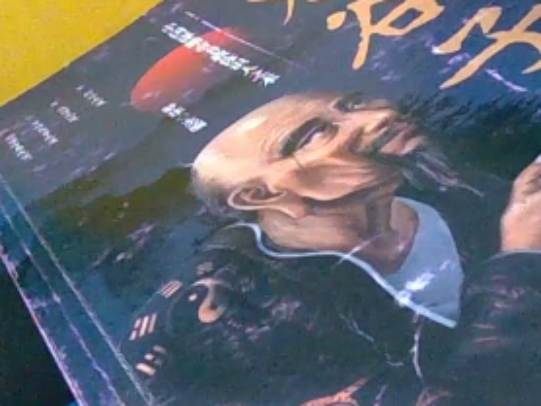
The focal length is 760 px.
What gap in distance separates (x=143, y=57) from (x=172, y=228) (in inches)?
3.36

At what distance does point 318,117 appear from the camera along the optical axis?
17.3 cm

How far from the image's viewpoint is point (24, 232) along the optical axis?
7.35 inches

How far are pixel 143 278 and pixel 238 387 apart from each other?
0.041 m

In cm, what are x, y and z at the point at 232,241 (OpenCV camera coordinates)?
(-0.7, 0.8, 15.2)

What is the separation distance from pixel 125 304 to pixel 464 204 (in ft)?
0.219

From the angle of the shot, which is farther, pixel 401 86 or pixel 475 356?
pixel 401 86

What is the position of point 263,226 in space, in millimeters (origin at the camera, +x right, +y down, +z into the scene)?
(-1, 5, 152)

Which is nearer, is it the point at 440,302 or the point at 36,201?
the point at 440,302

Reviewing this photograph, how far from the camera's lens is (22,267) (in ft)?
0.578

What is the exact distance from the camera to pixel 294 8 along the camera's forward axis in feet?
0.711

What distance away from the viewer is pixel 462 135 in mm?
146

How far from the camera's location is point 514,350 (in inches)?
4.01

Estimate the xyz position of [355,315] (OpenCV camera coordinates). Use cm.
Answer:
(1.4, 1.8, 12.2)

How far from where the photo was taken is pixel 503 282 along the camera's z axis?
0.112 metres

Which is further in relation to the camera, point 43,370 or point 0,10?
point 43,370

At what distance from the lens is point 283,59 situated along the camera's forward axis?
198mm

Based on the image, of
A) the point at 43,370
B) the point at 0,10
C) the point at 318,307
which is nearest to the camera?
the point at 318,307

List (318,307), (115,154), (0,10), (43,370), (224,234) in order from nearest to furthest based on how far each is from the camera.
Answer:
(318,307) < (224,234) < (115,154) < (0,10) < (43,370)

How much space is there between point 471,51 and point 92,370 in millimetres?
102

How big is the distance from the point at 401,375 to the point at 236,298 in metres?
0.039

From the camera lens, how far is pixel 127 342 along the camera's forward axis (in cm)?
14.0
